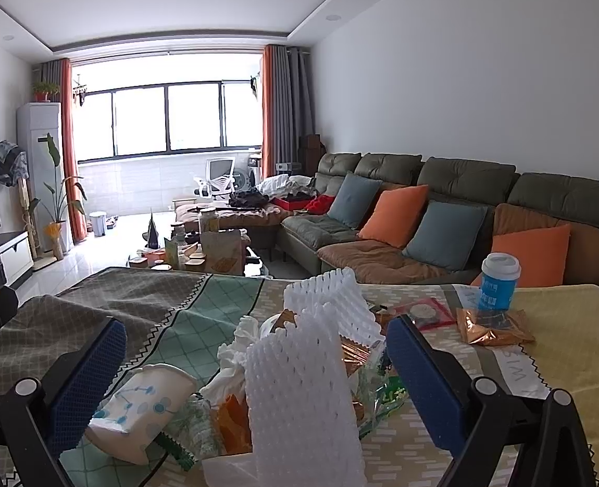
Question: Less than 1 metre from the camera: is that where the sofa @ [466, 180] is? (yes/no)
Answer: No

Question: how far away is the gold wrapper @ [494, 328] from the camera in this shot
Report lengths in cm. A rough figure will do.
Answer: 32 centimetres

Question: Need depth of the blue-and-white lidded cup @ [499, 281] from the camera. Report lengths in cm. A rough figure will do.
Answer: 36 centimetres

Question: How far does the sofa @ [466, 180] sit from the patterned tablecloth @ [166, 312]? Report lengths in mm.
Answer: 1709 millimetres

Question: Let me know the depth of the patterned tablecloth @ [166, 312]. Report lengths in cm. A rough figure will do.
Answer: 37 centimetres

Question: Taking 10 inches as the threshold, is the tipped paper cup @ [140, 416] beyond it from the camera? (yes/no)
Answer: No

